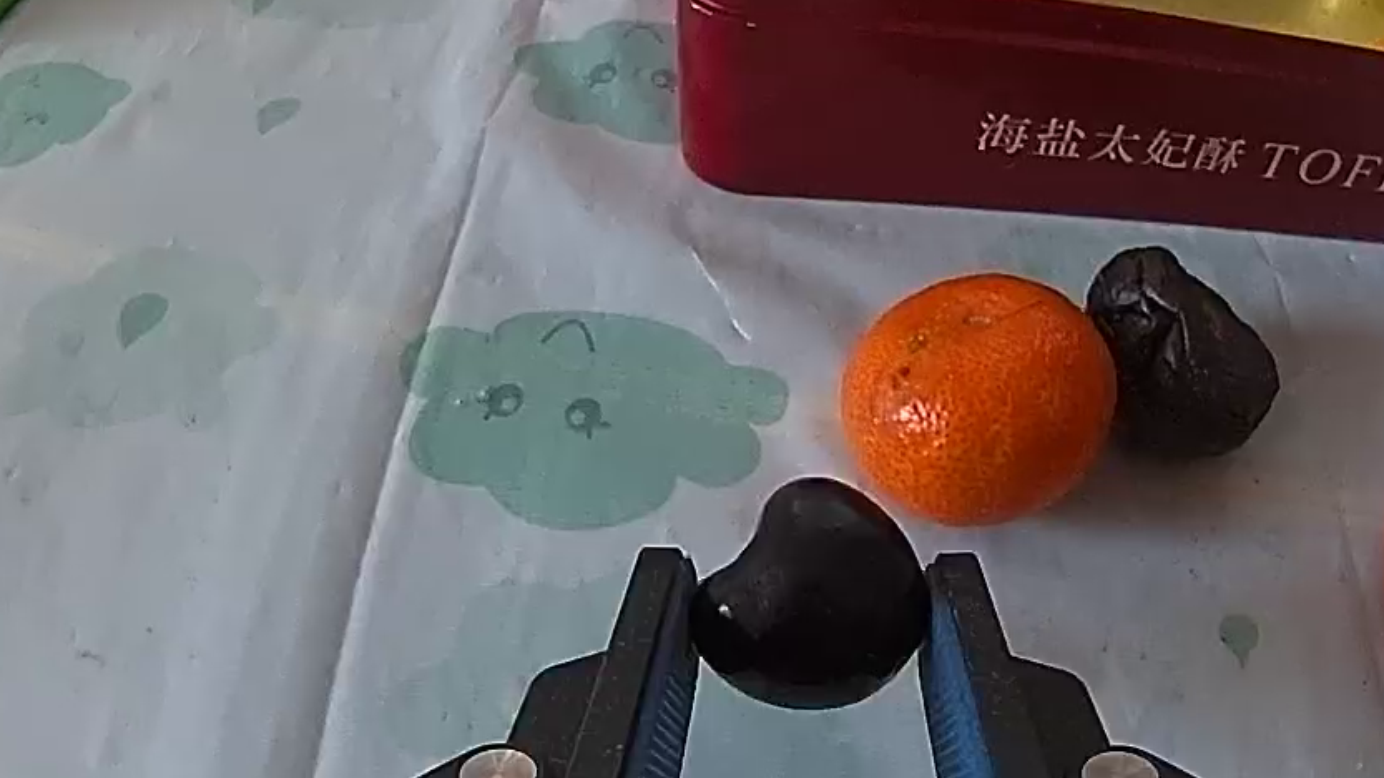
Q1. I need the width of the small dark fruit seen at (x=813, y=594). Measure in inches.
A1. 0.9

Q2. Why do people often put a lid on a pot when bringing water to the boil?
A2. The lid keeps heat in, so the water boils faster.

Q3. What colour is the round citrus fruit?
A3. Bright orange

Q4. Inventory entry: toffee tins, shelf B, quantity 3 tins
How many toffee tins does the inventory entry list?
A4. 3 tins

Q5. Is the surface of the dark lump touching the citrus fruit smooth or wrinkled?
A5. Wrinkled

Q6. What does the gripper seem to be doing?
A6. It seems to be picking up or holding a smooth, shiny black object.

